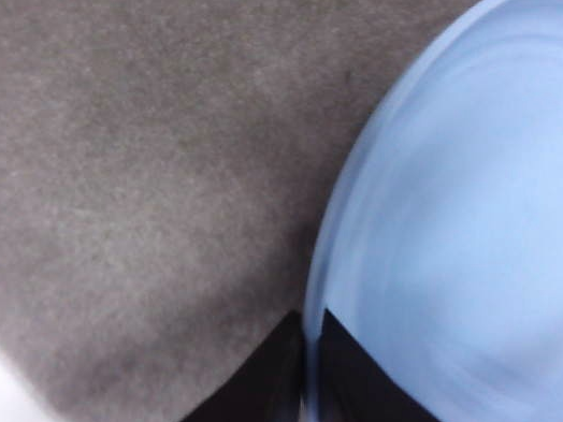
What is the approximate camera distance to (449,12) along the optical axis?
0.180 meters

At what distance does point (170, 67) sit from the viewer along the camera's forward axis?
0.510 feet

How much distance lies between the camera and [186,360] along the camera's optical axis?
0.156 m

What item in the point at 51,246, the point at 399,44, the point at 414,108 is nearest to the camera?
the point at 414,108

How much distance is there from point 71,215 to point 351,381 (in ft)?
0.336

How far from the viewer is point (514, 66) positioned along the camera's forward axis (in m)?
0.131

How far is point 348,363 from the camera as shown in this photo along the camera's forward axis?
9.2 cm

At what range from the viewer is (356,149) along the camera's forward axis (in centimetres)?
13.1

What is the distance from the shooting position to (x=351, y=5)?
16.9 centimetres

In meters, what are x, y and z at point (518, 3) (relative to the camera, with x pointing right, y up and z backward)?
(0.059, 0.052, -0.119)

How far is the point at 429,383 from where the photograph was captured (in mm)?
151

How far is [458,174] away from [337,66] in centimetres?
5.8

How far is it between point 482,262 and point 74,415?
133 millimetres

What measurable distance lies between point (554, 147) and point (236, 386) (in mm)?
123

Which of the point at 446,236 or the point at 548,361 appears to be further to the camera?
the point at 548,361

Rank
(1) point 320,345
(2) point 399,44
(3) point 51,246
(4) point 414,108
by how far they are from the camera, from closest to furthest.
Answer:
(1) point 320,345 < (4) point 414,108 < (3) point 51,246 < (2) point 399,44

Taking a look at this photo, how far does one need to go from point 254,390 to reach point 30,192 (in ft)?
0.324

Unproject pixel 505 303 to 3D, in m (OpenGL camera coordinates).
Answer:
(0.074, -0.031, -0.157)

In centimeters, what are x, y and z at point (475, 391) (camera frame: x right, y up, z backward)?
(6.4, -6.0, -15.8)

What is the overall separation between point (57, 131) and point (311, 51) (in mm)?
84

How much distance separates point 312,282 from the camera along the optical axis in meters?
0.114

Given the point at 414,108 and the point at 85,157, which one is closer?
the point at 414,108
